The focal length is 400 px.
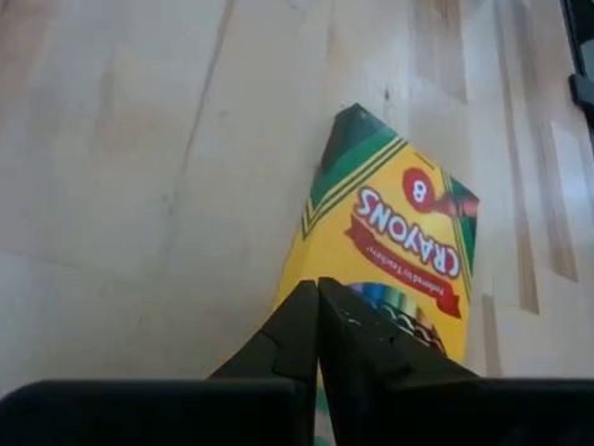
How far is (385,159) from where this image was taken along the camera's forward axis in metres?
0.154

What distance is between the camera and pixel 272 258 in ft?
0.408

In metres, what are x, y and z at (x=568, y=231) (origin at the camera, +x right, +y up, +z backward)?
(0.161, -0.005, -0.242)

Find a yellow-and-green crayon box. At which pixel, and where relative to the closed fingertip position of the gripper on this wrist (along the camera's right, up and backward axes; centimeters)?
(391, 229), offset (2.7, 1.8, -3.4)

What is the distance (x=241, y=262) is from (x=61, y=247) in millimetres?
47

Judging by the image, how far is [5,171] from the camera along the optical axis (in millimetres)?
90

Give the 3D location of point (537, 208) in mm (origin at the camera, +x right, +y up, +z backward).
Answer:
(135, 8, -228)

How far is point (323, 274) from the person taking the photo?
12.4 cm

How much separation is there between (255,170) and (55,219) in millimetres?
60

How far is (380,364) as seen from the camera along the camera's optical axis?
0.204 ft

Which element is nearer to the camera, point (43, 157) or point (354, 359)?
point (354, 359)

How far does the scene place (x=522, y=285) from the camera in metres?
0.198

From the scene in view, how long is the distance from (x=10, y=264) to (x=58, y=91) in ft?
0.154

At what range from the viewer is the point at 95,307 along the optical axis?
0.305 ft

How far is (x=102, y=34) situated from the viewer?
0.114 metres

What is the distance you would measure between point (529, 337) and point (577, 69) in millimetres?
259

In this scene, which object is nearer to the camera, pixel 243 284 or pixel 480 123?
pixel 243 284

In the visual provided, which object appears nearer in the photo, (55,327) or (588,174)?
(55,327)
